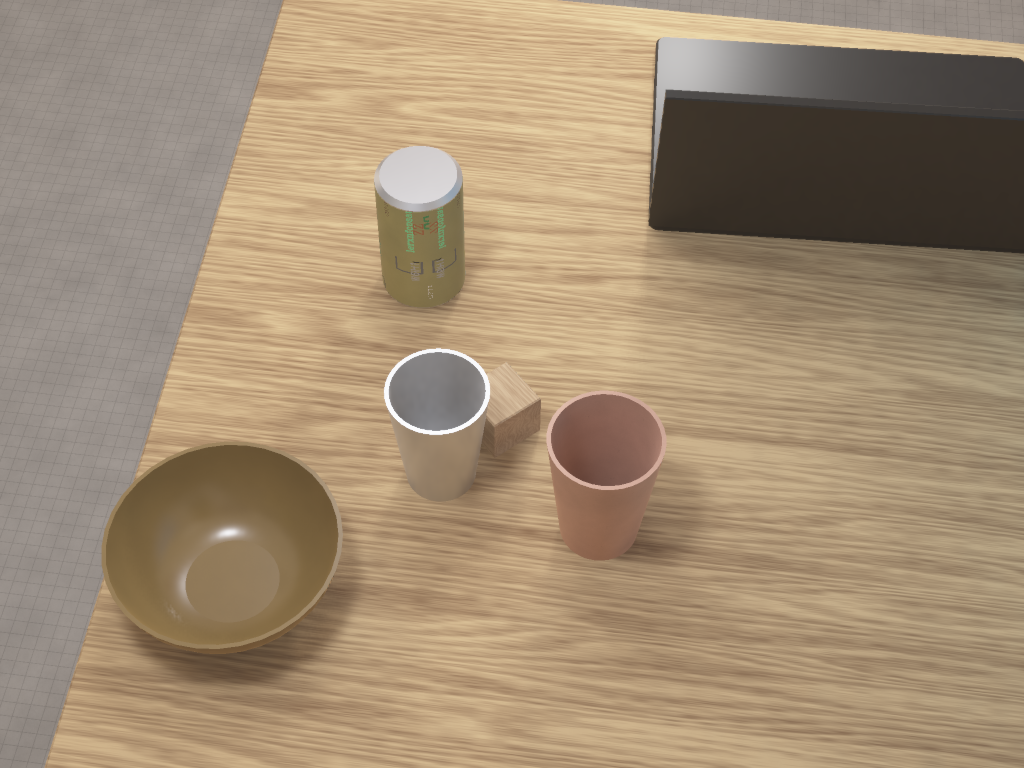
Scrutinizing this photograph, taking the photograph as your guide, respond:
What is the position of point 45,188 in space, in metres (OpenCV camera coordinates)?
(-0.621, -0.260, 2.287)

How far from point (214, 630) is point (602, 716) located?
27.2cm

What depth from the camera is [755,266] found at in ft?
4.53

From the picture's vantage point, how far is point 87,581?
1938mm

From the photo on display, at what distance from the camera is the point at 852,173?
1.29m

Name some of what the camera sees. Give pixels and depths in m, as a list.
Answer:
- cube (509, 411): 1.245 m

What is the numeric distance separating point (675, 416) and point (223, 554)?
1.150ft

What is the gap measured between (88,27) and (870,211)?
1485 millimetres

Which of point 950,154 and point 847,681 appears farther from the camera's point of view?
point 950,154

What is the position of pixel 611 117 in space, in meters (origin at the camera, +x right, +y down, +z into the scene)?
(0.086, -0.230, 1.479)

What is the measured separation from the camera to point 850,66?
59.07 inches

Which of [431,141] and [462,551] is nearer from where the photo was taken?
[462,551]

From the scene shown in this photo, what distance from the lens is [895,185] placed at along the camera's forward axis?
4.270ft

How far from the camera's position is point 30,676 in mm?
1868

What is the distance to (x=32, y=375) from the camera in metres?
2.11

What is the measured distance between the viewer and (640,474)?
3.952 feet

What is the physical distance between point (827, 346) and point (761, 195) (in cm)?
12.8

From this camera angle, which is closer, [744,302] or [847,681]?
[847,681]
